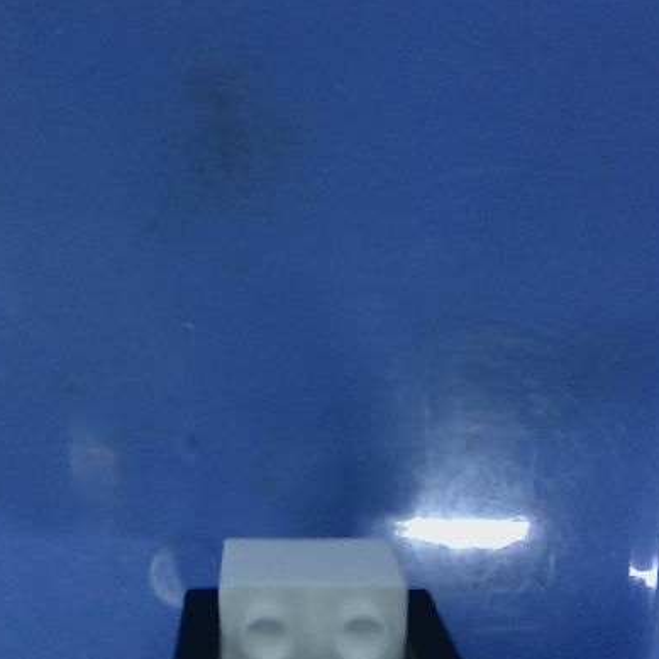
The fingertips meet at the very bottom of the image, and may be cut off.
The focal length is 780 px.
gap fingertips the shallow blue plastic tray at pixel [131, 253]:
85 mm
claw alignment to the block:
left: 3 mm / up: 16 mm
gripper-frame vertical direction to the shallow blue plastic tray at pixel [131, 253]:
up
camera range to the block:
133 mm
